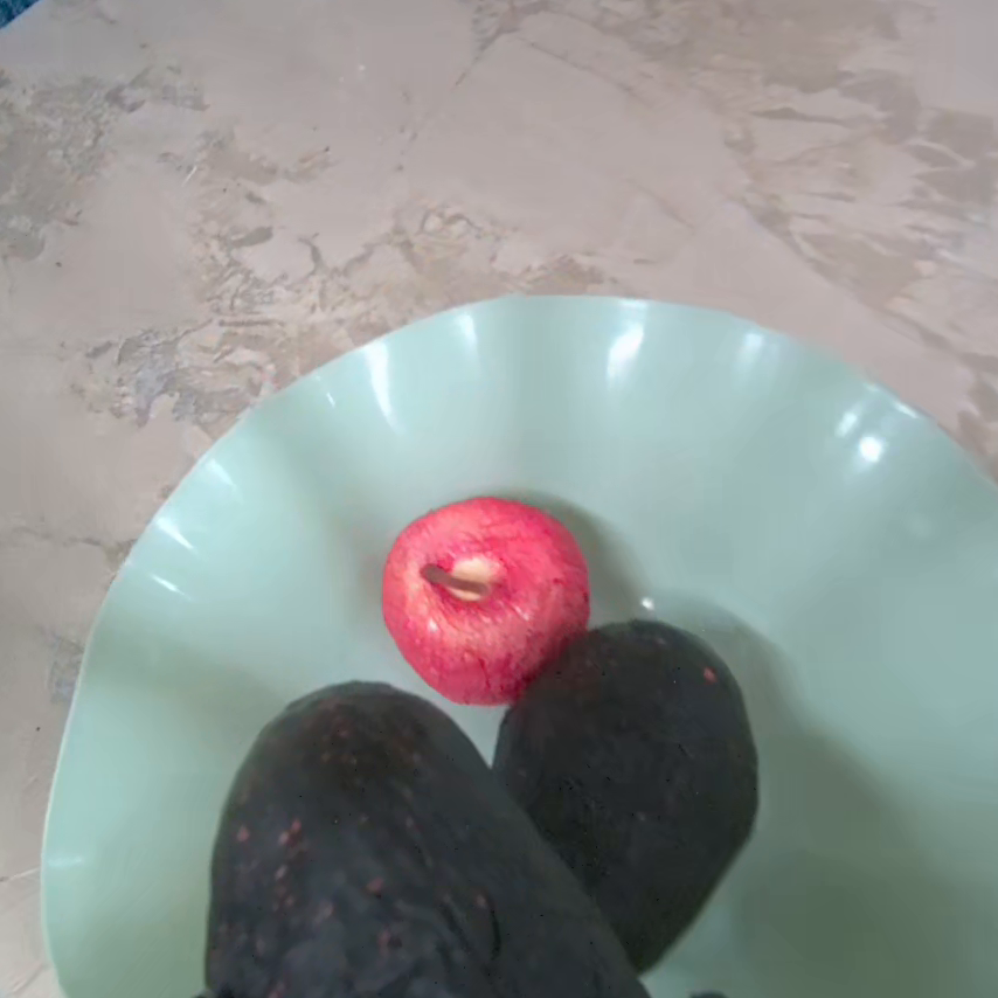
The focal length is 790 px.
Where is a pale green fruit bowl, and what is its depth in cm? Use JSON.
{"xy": [917, 933], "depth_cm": 16.8}
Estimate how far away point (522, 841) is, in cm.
10.1
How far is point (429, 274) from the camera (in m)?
0.317
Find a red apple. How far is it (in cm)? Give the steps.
Position in the image: (482, 568)
Edges: (409, 663), (555, 520)
Apparent size = √((555 − 409)² + (663 − 520)²) = 204 px
True size ≈ 5.2 cm
Depth = focal length × true size ÷ apparent size = 790 × 5.2 ÷ 204 = 20.1 cm
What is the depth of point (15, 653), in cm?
27.0
